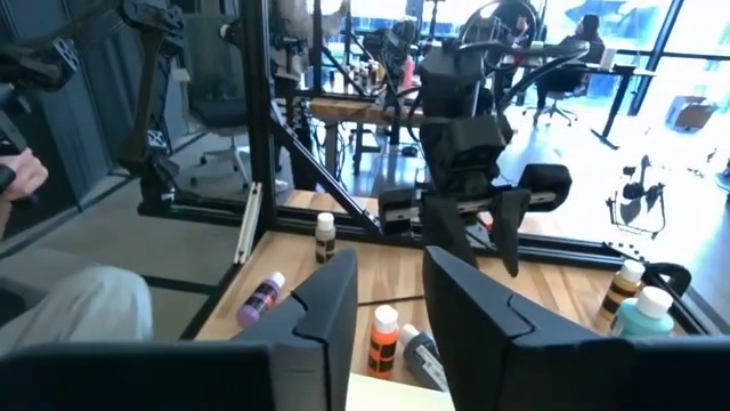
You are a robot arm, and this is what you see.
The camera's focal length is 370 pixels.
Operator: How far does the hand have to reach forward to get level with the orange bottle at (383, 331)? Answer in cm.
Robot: approximately 26.0 centimetres
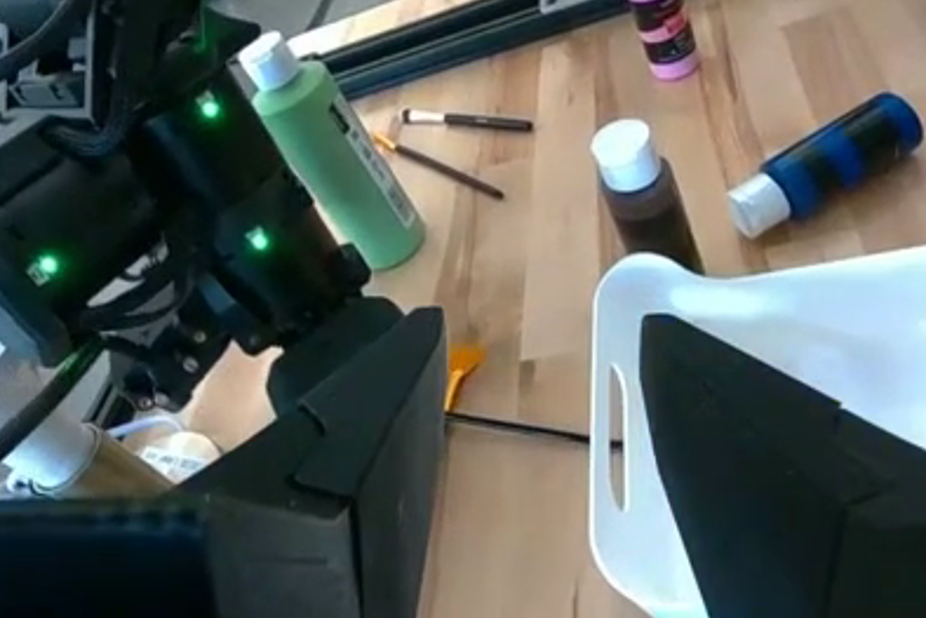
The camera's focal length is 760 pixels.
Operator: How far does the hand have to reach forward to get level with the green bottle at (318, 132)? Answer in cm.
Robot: approximately 32.3 centimetres
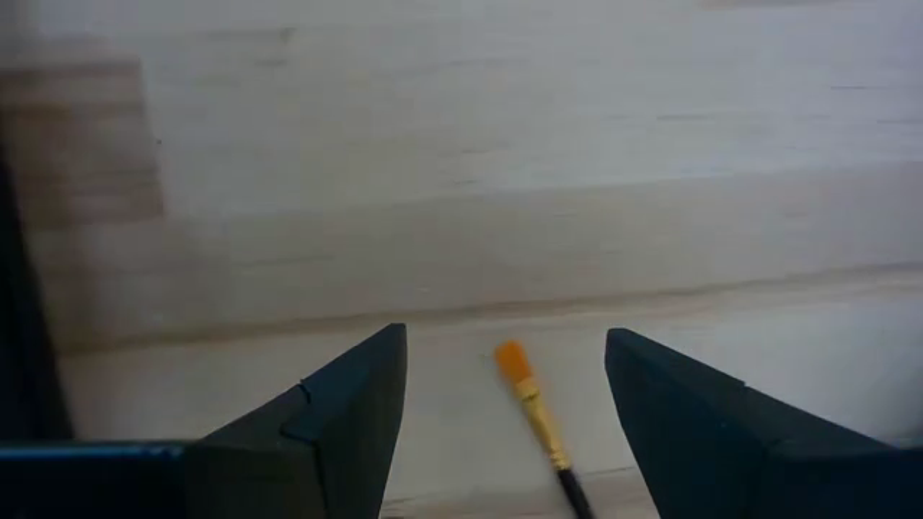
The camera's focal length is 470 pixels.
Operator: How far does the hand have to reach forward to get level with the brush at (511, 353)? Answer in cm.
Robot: approximately 1.9 centimetres
